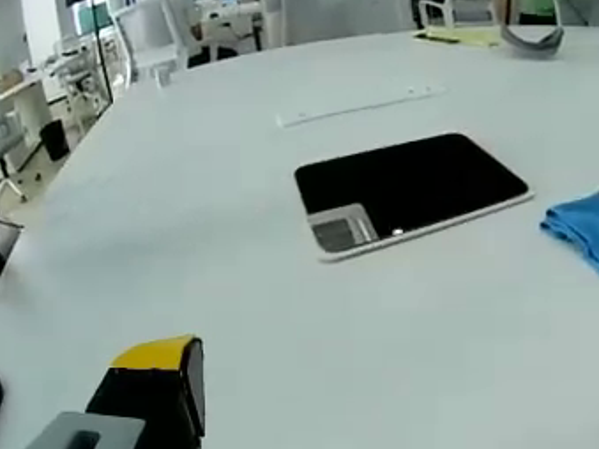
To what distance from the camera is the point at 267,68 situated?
3.005 feet

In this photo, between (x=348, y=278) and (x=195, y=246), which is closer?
(x=348, y=278)

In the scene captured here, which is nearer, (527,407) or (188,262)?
(527,407)

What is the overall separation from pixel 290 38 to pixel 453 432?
1229 millimetres

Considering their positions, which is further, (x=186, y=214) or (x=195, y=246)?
(x=186, y=214)

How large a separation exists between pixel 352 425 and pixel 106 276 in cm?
29.7

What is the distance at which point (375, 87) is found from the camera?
2.206 feet

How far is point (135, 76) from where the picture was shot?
2.10m

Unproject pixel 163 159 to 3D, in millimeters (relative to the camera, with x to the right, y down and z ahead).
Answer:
(-224, -95, 572)

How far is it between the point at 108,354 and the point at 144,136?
49.0 centimetres

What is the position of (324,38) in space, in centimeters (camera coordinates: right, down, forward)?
(5.9, -62.8, 116.6)

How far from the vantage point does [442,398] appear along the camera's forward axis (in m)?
0.21

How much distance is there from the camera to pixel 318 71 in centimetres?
81.7

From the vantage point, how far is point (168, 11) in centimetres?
178.9

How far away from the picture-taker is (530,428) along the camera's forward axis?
0.575ft

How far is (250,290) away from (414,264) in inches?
5.69

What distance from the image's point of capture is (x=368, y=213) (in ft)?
1.22

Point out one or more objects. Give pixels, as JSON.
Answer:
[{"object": "mirror", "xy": [409, 188]}]
